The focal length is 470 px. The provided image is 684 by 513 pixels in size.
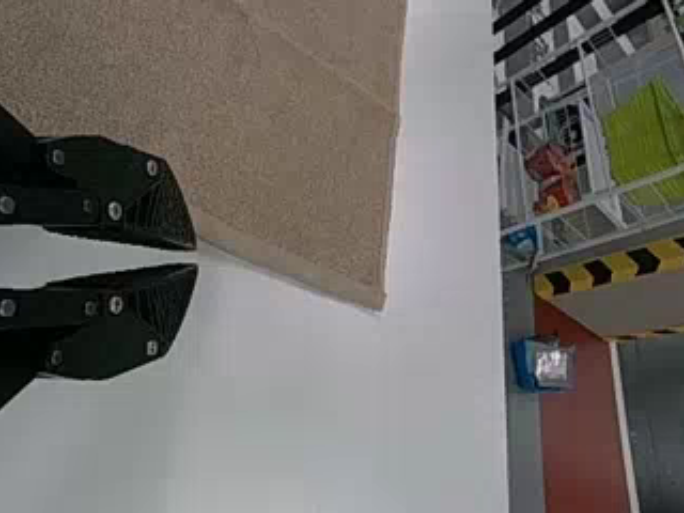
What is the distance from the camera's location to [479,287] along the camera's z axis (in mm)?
469

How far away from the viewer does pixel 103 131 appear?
25.7 centimetres

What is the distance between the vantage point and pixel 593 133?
6.258 feet

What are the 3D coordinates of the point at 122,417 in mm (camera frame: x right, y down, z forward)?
(-106, 78, 227)

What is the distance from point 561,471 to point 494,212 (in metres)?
1.863

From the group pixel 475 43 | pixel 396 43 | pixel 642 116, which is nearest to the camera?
pixel 396 43

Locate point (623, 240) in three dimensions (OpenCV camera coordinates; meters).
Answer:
(1.188, -0.068, 1.921)

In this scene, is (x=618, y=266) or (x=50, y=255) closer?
(x=50, y=255)

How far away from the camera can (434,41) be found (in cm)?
56.6

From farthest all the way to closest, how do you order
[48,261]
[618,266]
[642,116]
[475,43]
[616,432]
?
1. [616,432]
2. [618,266]
3. [642,116]
4. [475,43]
5. [48,261]

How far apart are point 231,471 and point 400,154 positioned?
0.314 metres

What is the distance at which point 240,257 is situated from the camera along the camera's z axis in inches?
11.63

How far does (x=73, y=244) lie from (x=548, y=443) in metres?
2.131

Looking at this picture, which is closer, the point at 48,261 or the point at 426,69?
the point at 48,261

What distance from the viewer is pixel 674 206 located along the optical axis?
4.618ft

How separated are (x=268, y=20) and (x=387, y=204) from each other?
17.7 cm

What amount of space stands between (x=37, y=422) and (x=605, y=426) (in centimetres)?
272.8

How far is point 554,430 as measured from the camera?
1999mm

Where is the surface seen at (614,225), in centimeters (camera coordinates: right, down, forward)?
(113.7, -12.9, 189.7)

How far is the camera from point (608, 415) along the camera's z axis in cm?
239.3

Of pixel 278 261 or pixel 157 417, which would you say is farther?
pixel 278 261

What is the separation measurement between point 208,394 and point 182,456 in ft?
0.109

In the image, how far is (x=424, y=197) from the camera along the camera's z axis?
45.3cm
